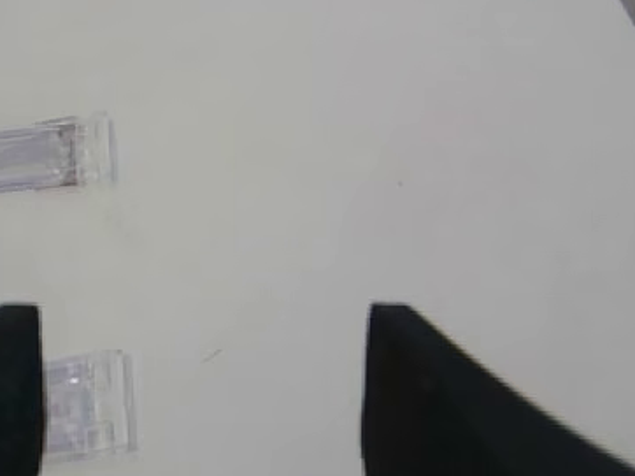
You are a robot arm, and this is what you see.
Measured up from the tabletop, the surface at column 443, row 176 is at 0.00 metres.
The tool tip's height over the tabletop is 0.20 metres.
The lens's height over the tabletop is 0.31 metres.
